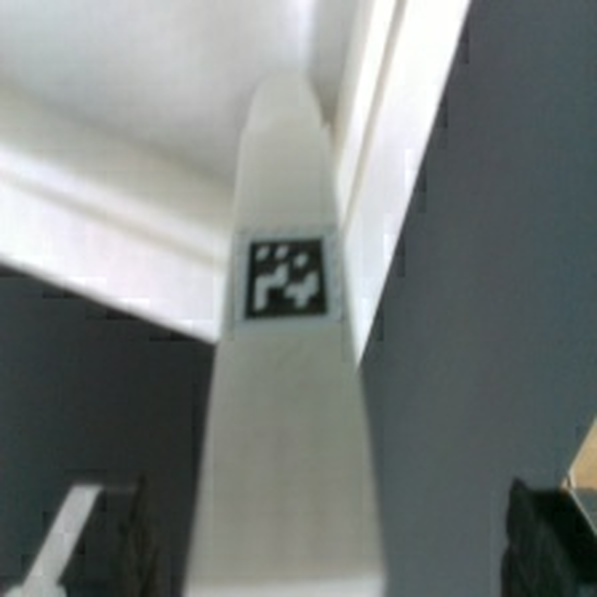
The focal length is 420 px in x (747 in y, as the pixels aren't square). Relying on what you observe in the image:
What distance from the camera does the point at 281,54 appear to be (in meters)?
0.173

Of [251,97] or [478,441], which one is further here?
[478,441]

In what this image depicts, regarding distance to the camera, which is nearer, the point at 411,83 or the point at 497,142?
the point at 411,83

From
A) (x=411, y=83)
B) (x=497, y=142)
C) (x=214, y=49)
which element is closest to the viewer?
(x=411, y=83)

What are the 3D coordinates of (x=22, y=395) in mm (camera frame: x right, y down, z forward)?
(-144, 29, 216)

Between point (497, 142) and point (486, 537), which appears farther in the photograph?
point (486, 537)

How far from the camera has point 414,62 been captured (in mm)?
148

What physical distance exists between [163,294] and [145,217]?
0.75 inches

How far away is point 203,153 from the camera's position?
182mm

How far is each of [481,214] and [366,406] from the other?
0.082 metres

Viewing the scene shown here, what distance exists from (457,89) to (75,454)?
22.0cm

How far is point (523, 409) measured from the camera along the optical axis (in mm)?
244

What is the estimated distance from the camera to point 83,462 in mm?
232

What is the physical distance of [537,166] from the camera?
0.198 meters

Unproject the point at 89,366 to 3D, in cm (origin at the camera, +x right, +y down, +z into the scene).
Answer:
(-10.8, 2.1, 21.4)

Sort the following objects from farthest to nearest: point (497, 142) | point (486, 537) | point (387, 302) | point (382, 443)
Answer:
point (486, 537) → point (382, 443) → point (387, 302) → point (497, 142)

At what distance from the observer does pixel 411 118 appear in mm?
154

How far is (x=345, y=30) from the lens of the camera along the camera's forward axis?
0.171 meters

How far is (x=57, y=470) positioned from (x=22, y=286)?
66 millimetres

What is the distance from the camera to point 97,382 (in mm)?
217

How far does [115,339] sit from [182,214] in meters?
0.062

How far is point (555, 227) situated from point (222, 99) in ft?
0.537

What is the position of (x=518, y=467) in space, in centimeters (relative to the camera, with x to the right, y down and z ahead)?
(13.1, 6.0, 25.7)
